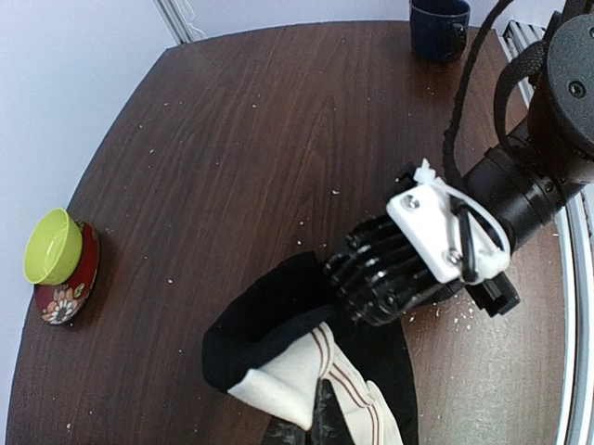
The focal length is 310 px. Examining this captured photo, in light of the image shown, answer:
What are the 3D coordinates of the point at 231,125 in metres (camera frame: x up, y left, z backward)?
(0.149, 0.103, -0.412)

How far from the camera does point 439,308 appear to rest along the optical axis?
0.254 m

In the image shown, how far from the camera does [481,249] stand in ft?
0.353

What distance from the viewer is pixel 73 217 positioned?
0.419 meters

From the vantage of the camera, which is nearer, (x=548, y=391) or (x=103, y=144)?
(x=548, y=391)

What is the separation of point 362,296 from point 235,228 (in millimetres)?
253

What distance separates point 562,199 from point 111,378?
1.435 ft

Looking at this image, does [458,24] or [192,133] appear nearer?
[458,24]

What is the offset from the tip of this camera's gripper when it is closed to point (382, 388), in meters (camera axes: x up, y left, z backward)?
(-0.077, -0.063, -0.138)

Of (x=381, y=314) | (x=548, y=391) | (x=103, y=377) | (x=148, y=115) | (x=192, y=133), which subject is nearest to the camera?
(x=381, y=314)

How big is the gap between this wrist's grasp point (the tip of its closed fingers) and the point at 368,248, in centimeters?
5.3

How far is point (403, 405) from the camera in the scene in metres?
0.223

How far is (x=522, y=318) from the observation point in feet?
0.754

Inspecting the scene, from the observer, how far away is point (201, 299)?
307 millimetres

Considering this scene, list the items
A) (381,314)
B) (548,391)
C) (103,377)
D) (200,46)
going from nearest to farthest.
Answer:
(381,314), (548,391), (103,377), (200,46)

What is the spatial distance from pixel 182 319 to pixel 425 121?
0.359m

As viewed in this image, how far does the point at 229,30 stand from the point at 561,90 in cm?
74.2

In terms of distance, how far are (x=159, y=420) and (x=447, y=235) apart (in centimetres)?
31.6

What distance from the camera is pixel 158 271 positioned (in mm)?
334

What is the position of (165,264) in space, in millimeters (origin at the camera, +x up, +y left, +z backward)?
(-38, 161, -335)

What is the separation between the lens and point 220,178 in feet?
1.221

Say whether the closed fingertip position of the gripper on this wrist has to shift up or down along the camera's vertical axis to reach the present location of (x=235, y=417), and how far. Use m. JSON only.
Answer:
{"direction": "down", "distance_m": 0.118}

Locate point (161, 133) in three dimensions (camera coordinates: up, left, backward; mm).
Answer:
(156, 228, -446)

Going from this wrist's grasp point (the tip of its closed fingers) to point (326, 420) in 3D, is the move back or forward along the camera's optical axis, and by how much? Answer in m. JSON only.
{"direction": "back", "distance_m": 0.026}

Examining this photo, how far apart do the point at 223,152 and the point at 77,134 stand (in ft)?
1.019

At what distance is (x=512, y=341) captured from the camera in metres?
0.224

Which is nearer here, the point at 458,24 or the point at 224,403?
the point at 224,403
